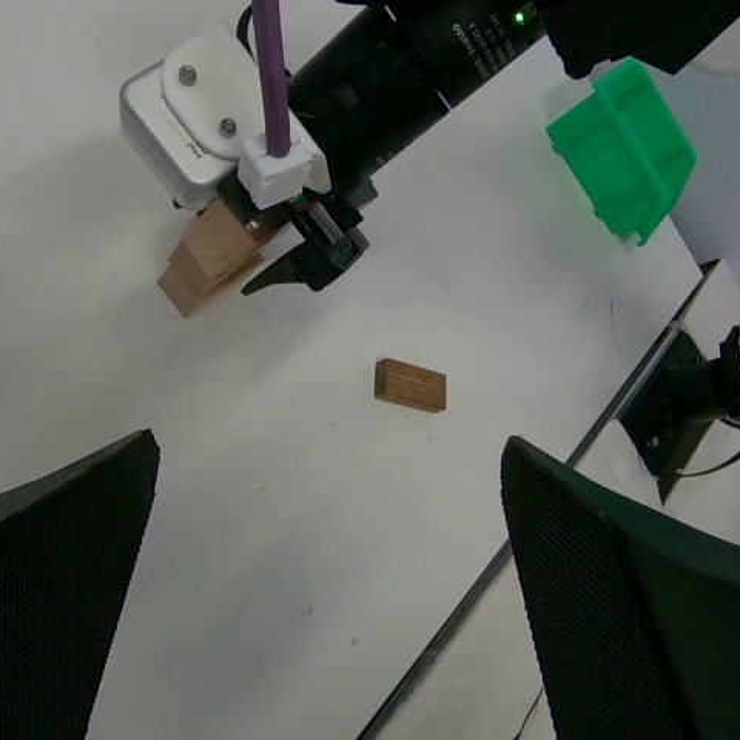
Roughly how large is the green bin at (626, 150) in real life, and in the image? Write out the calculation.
Actual size ≈ 15.1 cm
Edges: (592, 96), (666, 213)
Size in pixels = √((666 - 592)² + (213 - 96)²) = 138 px
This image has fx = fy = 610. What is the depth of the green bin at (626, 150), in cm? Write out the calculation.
Depth = focal length × actual size / size in pixels = 610 × 15.1 / 138 = 66.7 cm
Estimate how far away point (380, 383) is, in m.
0.46
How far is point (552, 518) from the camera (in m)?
0.11
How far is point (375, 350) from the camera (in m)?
0.47
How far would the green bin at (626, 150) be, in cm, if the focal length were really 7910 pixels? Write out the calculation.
Depth = focal length × actual size / size in pixels = 7910 × 15.1 / 138 = 865.5 cm
